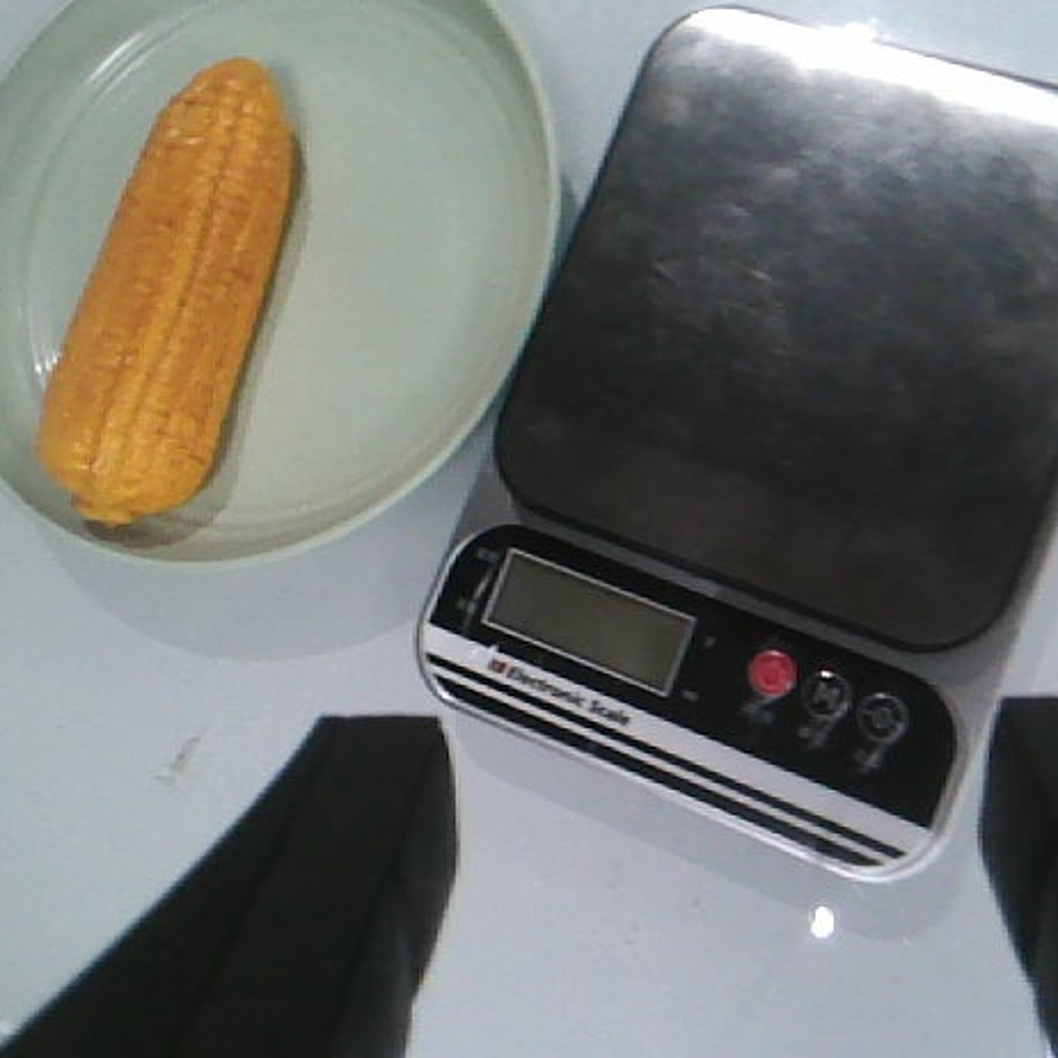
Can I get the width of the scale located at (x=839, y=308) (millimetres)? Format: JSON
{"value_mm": 136}
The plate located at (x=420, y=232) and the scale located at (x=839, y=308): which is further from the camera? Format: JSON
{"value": "plate"}
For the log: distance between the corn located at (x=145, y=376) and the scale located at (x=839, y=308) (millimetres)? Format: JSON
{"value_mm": 188}
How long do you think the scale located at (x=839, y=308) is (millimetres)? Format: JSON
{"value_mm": 197}
